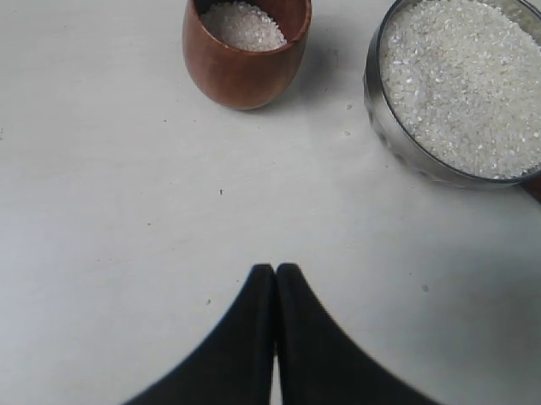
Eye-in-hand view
Question: Looking at this photo, what's the depth of the little rice located at column 243, row 23? Measure in cm. Leave out the unit.
Answer: 27.2

Question: Estimate the true distance between the cup located at column 245, row 58 and the bowl located at column 383, row 126. Measure in cm. Leave out the unit.
Answer: 9.5

Question: Tell me which of the cup located at column 245, row 58 and the bowl located at column 383, row 126 sits nearer to the lens.
Answer: cup

